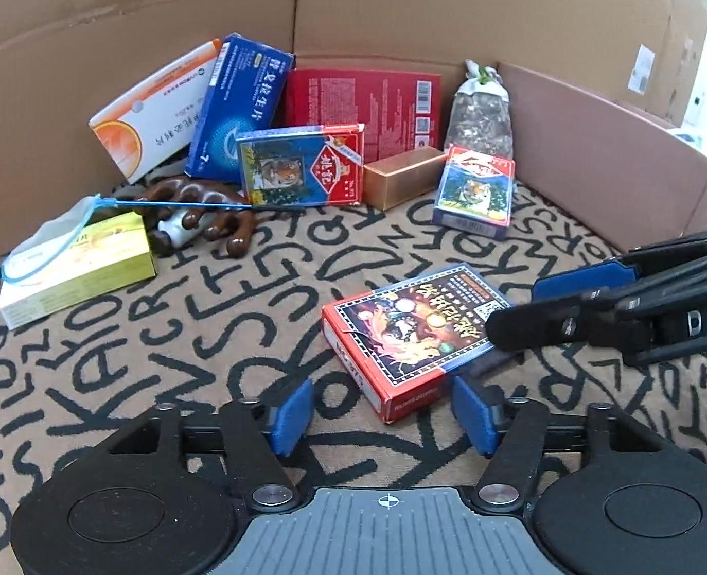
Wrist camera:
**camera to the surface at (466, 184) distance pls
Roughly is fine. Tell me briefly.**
In camera coordinates, the surface at (466, 184) has a depth of 11 inches.

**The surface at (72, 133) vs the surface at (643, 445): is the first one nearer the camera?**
No.

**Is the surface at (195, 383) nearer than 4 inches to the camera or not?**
No.

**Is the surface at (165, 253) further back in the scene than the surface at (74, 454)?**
Yes.

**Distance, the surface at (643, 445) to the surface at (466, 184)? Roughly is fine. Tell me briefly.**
From the surface at (643, 445) to the surface at (466, 184) it is 10 inches.

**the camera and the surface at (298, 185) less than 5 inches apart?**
No.

